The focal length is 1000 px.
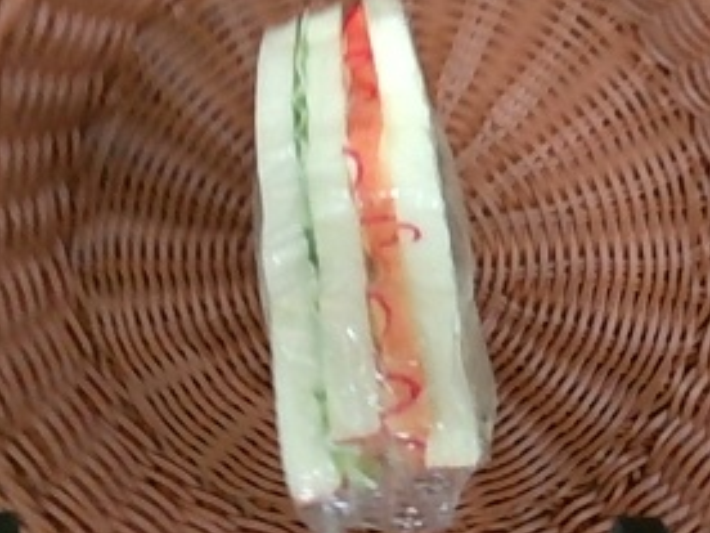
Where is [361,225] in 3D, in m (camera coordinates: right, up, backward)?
(0.002, 0.011, -0.252)

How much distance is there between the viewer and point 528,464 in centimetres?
35.6

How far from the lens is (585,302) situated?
1.106 ft

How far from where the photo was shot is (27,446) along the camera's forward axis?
333 mm

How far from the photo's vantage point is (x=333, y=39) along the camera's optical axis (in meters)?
0.280

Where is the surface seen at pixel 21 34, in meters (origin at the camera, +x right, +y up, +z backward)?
(-0.098, 0.069, -0.295)

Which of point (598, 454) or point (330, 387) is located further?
point (598, 454)

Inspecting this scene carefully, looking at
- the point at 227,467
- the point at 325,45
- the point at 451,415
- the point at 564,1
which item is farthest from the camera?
the point at 227,467

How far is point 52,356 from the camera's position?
34.6 centimetres

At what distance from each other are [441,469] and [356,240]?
0.195ft

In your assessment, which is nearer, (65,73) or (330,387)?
(330,387)

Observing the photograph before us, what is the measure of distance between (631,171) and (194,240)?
149 millimetres

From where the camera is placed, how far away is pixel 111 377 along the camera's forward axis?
0.360 metres

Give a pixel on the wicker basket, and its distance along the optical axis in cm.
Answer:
[60, 356], 34.8 cm

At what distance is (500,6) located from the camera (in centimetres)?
31.7

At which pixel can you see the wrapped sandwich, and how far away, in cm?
(361,261), 24.9 cm

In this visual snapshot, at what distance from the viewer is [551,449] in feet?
1.157

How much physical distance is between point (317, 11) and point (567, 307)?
0.425 feet

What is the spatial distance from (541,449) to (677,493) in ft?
0.159
